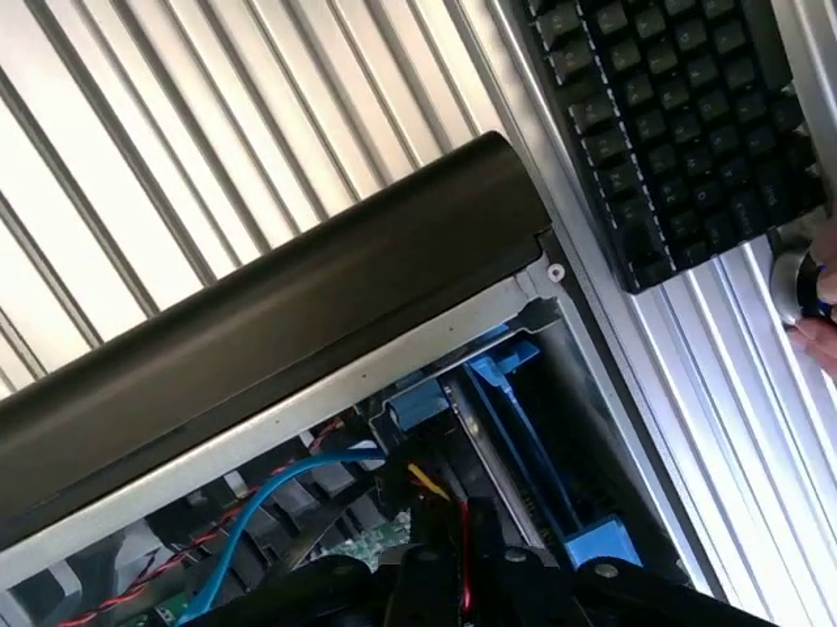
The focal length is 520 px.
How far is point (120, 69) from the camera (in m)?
0.287
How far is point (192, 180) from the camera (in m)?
0.300
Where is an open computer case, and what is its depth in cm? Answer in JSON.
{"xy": [263, 340], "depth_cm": 14.3}
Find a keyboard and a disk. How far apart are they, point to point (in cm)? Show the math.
Keyboard: pixel (680, 118), depth ≈ 27.7 cm
Disk: pixel (489, 451), depth ≈ 17.8 cm
Offset in the image plane ≈ 19.5 cm
Depth offset = 27.7 - 17.8 = 9.9 cm
Straight-line distance = √(offset in the image plane² + depth offset²) = √(19.5² + 9.9²) = 21.9 cm
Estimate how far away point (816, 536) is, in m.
0.370
